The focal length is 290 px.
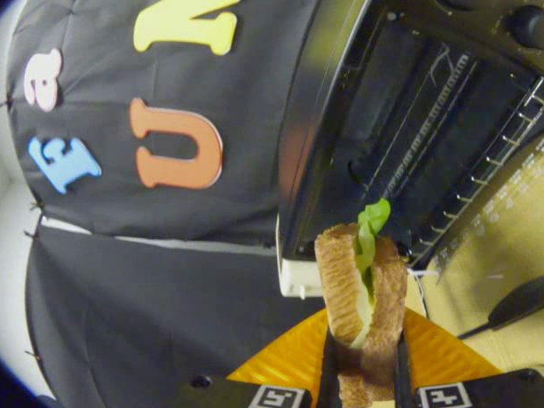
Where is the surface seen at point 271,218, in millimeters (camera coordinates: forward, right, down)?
(909, -4, 53)

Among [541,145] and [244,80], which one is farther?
[244,80]

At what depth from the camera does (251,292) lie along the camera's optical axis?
0.884 metres

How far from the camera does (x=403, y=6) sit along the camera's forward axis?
0.105 metres

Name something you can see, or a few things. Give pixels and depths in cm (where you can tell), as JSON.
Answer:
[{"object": "toaster oven", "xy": [411, 103]}, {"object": "orange plate", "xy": [287, 358], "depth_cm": 9.0}, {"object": "wire rack", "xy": [490, 137]}, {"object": "sandwich", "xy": [363, 306]}]

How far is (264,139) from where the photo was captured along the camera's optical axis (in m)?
0.714

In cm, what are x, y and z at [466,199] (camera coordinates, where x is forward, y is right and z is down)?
(21.5, 17.3, -0.4)

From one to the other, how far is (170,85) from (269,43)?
274mm

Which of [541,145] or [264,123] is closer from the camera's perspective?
[541,145]

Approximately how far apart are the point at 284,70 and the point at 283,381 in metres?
0.647

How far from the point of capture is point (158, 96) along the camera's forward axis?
2.154 feet

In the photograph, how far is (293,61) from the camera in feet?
1.847

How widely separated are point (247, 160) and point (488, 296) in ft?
2.184

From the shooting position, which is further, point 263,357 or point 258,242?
point 258,242

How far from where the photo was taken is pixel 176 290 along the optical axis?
85.9 centimetres

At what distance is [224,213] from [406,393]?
33.91 inches

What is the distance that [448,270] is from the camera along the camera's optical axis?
27.2 cm

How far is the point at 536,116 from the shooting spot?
0.428 feet
